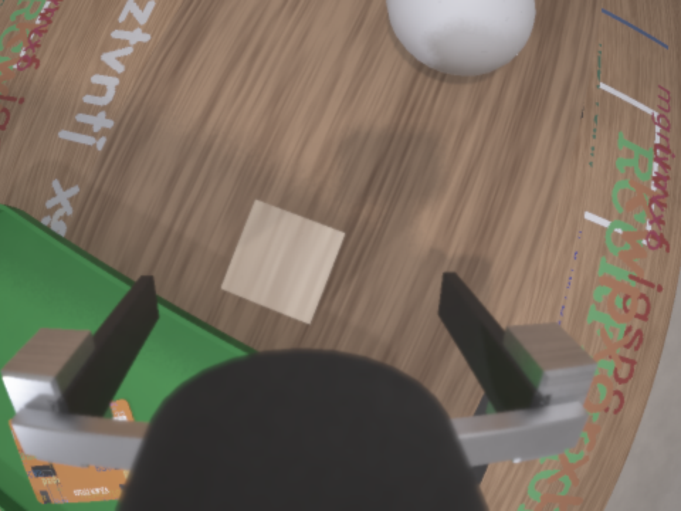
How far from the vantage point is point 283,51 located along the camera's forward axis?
0.207 m

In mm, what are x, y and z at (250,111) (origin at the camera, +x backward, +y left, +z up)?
(-204, 43, 71)

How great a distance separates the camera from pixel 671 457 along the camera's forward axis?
2.840ft

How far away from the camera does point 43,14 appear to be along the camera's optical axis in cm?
20.6

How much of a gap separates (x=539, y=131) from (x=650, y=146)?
80 millimetres

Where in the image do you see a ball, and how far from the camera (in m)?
(463,31), 0.155 m

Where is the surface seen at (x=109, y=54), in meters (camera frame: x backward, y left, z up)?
(-0.205, 0.127, 0.113)

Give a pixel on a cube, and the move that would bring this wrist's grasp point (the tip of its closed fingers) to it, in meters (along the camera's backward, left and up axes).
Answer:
[283, 261], offset (-0.016, 0.007, 0.011)

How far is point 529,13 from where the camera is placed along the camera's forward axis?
155 mm

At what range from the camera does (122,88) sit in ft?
0.670

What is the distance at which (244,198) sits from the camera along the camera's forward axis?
20.2 cm

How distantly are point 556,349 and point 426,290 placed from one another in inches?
4.39

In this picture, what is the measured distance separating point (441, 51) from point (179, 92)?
13.0 centimetres

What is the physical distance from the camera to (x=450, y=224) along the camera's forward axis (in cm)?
20.4

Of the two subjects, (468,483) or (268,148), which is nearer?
(468,483)

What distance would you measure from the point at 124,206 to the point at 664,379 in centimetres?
119.5

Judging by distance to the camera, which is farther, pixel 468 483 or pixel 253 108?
pixel 253 108

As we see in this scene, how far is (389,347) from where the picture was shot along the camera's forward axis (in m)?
0.200
